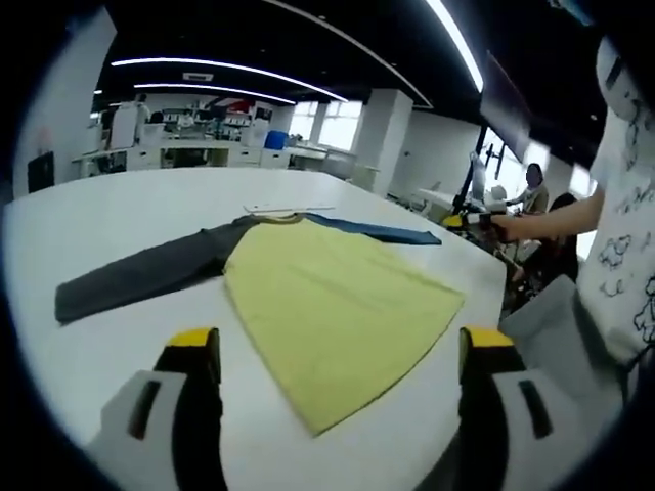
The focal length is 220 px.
| camera depth of the thin pale strip seen at (279,211) | 22 inches |
| range the thin pale strip seen at (279,211) to the spot at pixel (202,164) | 119 inches |
| the spot at pixel (202,164)-the spot at pixel (205,221) closer to camera | the spot at pixel (205,221) |
| depth reading for the spot at pixel (434,239) | 26 inches |
| depth of the spot at pixel (280,153) | 96 inches |
